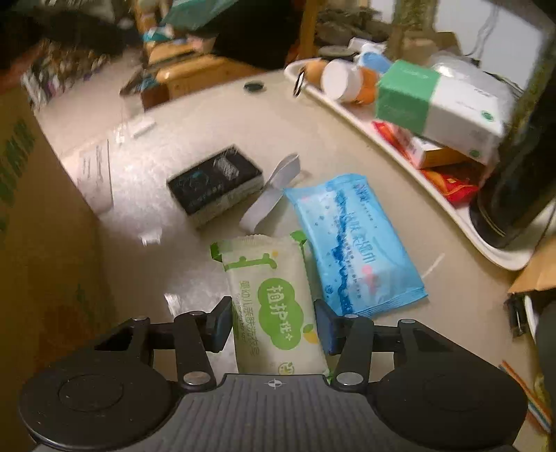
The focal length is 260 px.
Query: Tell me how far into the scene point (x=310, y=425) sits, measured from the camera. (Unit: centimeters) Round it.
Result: 4
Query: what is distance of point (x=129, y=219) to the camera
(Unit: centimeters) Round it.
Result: 23
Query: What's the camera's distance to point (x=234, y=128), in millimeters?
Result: 291
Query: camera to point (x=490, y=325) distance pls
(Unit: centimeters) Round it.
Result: 16
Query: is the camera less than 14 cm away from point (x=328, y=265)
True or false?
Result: false
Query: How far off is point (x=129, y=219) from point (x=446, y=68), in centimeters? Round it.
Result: 43
